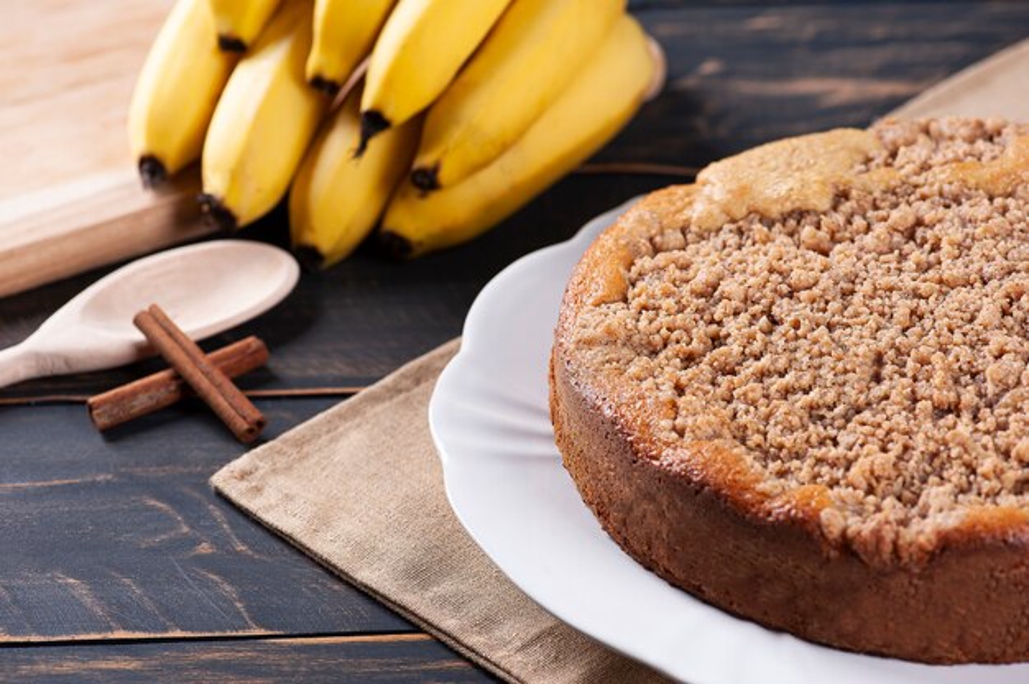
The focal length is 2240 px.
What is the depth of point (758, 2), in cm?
116.3
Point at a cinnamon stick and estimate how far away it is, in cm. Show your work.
Pixel: (170, 385)
Endpoints: (89, 416), (267, 347)
Span in the image = √((267 − 89)² + (416 − 347)²) = 191 px
Real span ≈ 7.4 cm
Distance = focal length × real span ÷ span in the image = 2240 × 7.4 ÷ 191 = 86.8 cm
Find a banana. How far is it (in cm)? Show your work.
Pixel: (530, 153)
Endpoints: (398, 255), (651, 55)
Span in the image = √((651 − 398)² + (255 − 55)²) = 323 px
Real span ≈ 13.9 cm
Distance = focal length × real span ÷ span in the image = 2240 × 13.9 ÷ 323 = 96.4 cm
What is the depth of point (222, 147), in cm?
92.5
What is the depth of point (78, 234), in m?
0.941
